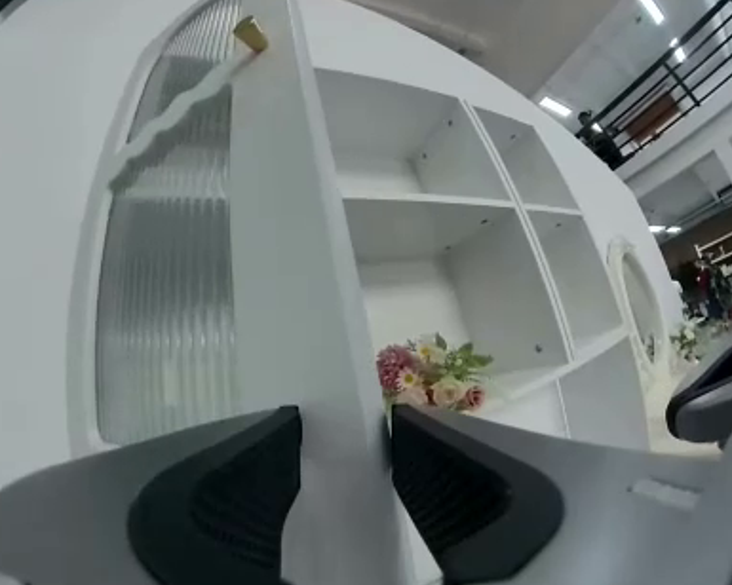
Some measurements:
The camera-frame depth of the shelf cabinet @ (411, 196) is 41.9cm.
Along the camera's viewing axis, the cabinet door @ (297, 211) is 11.6cm out.
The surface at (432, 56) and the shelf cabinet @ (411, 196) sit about 126.6cm from each other.
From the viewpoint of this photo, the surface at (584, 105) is 397.9cm away.
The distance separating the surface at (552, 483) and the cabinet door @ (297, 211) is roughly 11.9cm.
